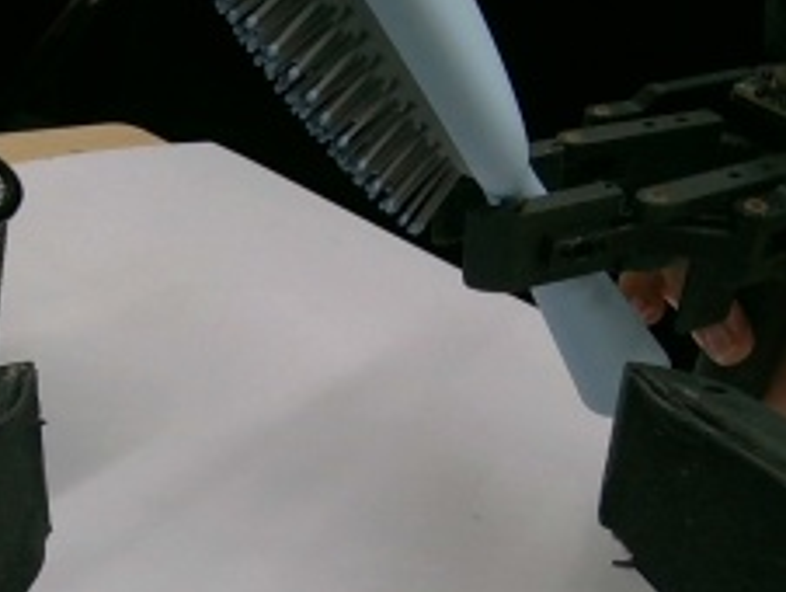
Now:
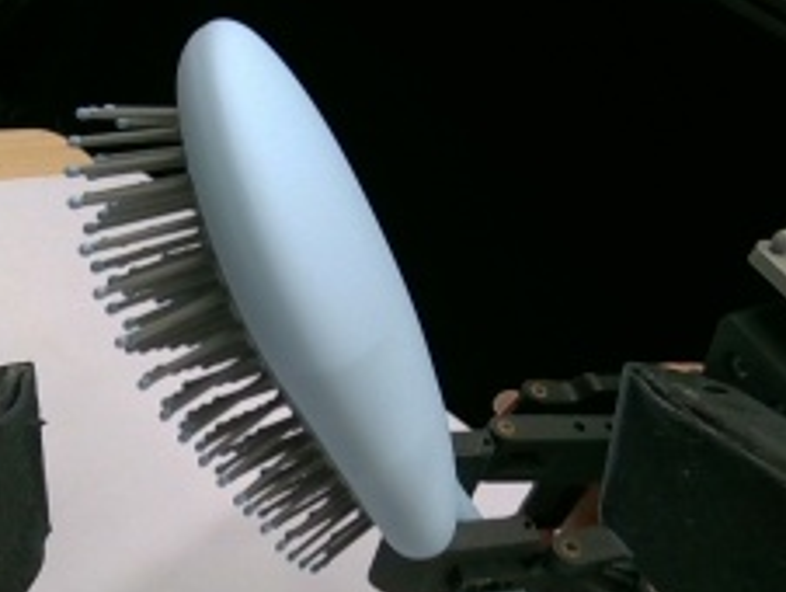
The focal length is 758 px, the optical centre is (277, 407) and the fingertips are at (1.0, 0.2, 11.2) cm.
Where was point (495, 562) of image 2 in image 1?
[582, 221]
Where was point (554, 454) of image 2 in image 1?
[629, 163]
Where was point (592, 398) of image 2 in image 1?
[656, 103]
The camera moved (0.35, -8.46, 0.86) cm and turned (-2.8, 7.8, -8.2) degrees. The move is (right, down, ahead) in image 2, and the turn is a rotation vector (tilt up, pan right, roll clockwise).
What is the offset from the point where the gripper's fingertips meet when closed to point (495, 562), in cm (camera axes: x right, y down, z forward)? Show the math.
Same point in image 1: (582, 221)
Lens distortion: small
Without the rotation = (582, 221) rotated by (2.8, -7.8, 8.2) degrees = (495, 228)
Shift in y = 228 − 562 = -334 px
Pixels from centre = 228 − 407 = -179 px
Depth = (focal length × move down − pixels from centre × move ahead) / shift = (758 × (-8.46) − (-179) × 0.86) / (-334) = (-6412.68 − (-153.94)) / (-334) = -6258.74 / (-334) = 18.7 cm
Right of the camera = (x − centre x) × depth / focal length = (495 − 277) × 18.7 / 758 = 5.4 cm
Down from the camera = (y − centre y) × depth / focal length = (562 − 407) × 18.7 / 758 = 3.8 cm
From the fingertips = (right, down, depth) − fingertips = (5.4, 3.8, 18.7) − (1.0, 0.2, 11.2) = (4.4, 3.6, 7.5) cm
Between the fingers? no
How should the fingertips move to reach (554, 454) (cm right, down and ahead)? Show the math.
Same point in image 1: (629, 163)
Lens distortion: small
Without the rotation = (629, 163) rotated by (2.8, -7.8, 8.2) degrees = (547, 180)
Shift in y = 180 − 454 = -274 px
Pixels from centre = 180 − 407 = -227 px
Depth = (focal length × move down − pixels from centre × move ahead) / shift = (758 × (-8.46) − (-227) × 0.86) / (-274) = (-6412.68 − (-195.22)) / (-274) = -6217.46 / (-274) = 22.7 cm
Right of the camera = (x − centre x) × depth / focal length = (554 − 277) × 22.7 / 758 = 8.3 cm
Down from the camera = (y − centre y) × depth / focal length = (454 − 407) × 22.7 / 758 = 1.4 cm
From the fingertips = (right, down, depth) − fingertips = (8.3, 1.4, 22.7) − (1.0, 0.2, 11.2) = (7.3, 1.2, 11.5) cm
Between the fingers? no
